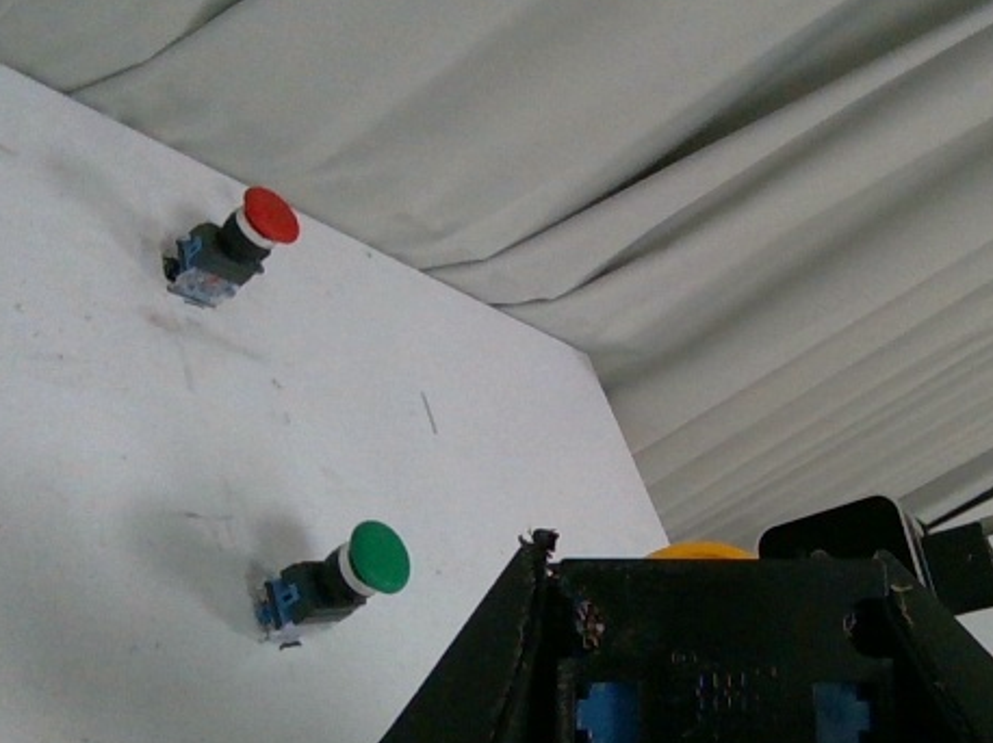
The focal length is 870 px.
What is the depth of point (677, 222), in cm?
85.4
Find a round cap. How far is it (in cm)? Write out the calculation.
Position in the image: (380, 557)
Edges: (379, 523), (379, 590)
Span in the image = 590 - 523 = 67 px
Physical span ≈ 3.3 cm
Distance from the camera = focal length · physical span / span in the image = 870 · 3.3 / 67 = 42.9 cm
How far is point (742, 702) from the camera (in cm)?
8.1
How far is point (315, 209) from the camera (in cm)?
66.2
